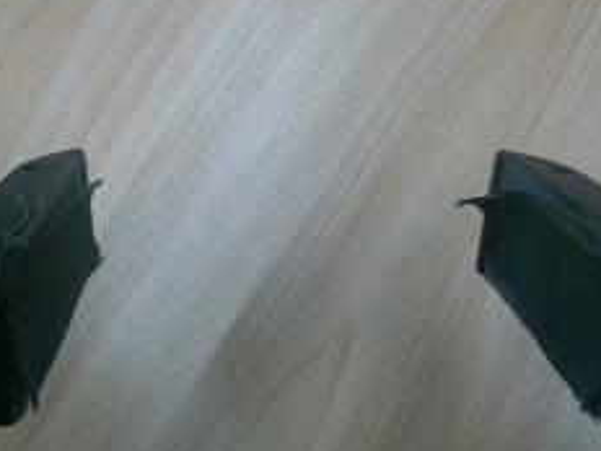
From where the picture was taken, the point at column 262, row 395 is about 13 cm away.
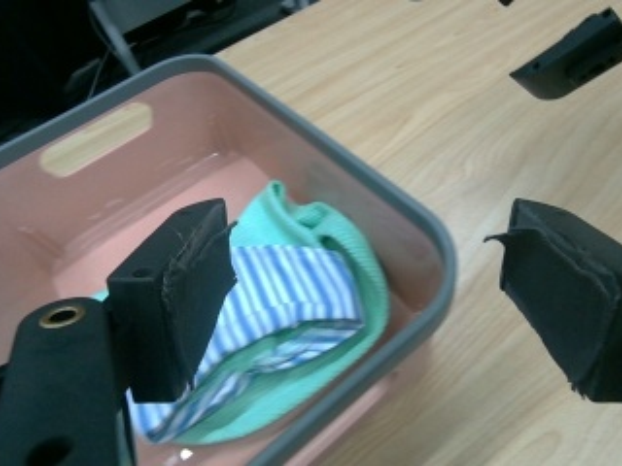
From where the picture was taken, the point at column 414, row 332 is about 15 cm away.
